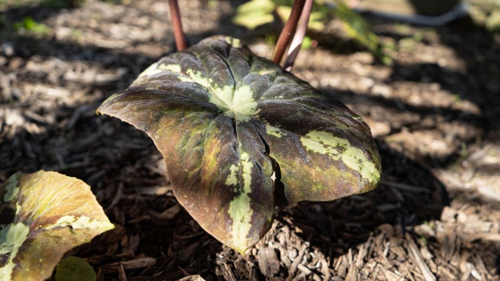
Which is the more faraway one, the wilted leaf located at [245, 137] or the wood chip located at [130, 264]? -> wood chip
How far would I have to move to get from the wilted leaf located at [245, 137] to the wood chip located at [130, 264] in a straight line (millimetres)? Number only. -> 144
